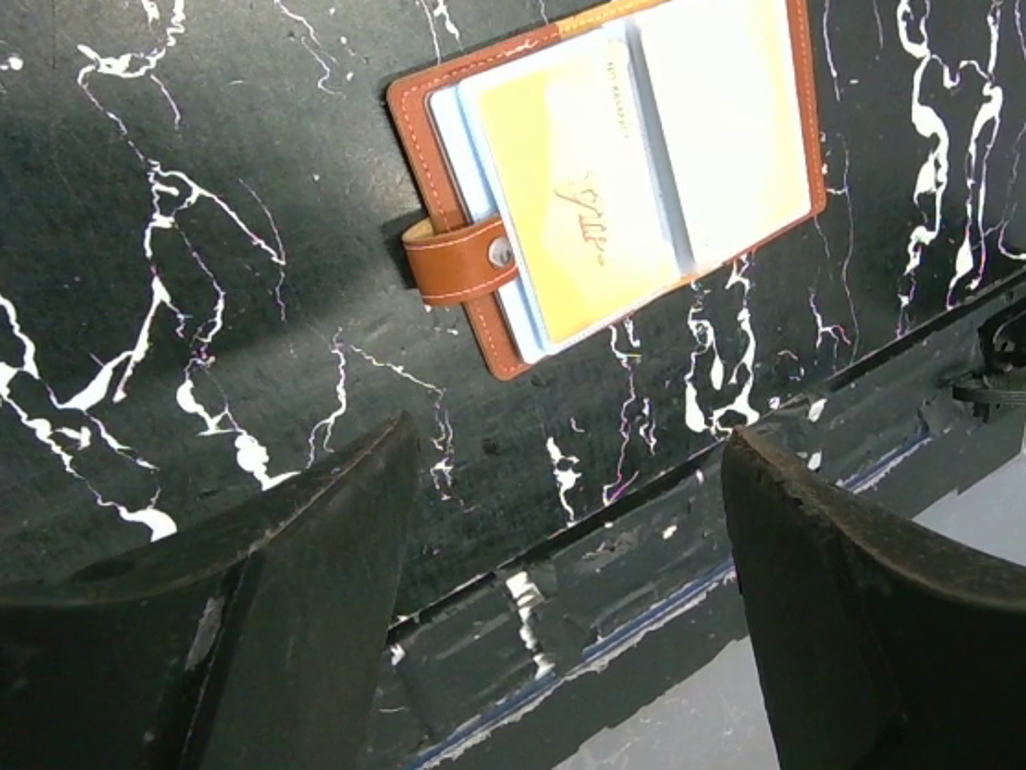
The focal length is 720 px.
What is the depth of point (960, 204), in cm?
35.4
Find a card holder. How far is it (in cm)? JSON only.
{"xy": [467, 252], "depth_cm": 21.2}
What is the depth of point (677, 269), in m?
0.264
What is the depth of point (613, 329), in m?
0.272
